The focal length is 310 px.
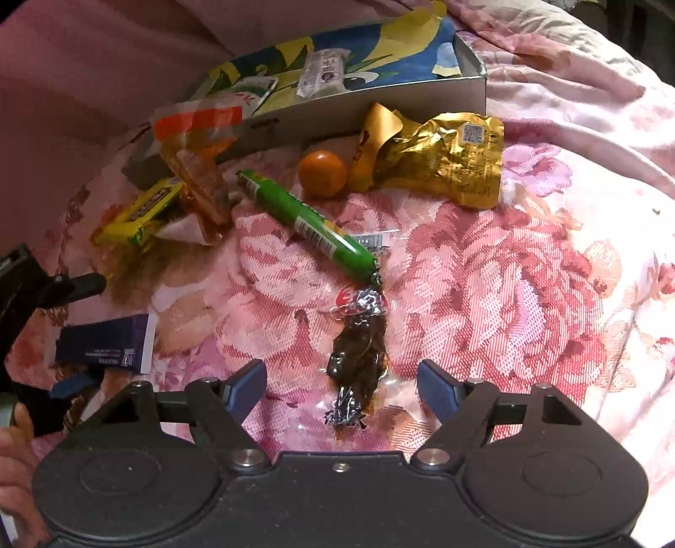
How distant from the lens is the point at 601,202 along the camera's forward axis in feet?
0.554

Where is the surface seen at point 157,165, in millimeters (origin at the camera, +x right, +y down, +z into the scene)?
(-183, -126, 258)

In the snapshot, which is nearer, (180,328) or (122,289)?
(180,328)

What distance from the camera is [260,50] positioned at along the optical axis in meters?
0.359

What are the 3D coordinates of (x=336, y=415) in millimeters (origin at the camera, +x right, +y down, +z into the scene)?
(-2, 62, 150)

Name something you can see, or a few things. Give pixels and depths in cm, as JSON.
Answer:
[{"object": "floral bedspread", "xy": [485, 274], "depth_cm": 17.1}, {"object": "brown snack pouch", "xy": [359, 363], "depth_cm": 16.0}, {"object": "box", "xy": [380, 91], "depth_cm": 18.6}]

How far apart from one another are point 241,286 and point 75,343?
18.0 centimetres

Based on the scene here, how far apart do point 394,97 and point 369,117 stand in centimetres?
2.4

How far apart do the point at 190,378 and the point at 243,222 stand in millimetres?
114

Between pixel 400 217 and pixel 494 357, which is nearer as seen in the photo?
pixel 494 357

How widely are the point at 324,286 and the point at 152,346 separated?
13.3 cm

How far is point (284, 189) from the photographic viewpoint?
0.702 feet

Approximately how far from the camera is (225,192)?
220 millimetres

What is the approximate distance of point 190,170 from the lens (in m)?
0.190

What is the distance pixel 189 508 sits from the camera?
0.128ft

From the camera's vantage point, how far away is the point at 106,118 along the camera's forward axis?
35.2 centimetres

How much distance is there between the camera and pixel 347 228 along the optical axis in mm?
208

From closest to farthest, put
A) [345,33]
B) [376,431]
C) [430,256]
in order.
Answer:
1. [376,431]
2. [430,256]
3. [345,33]
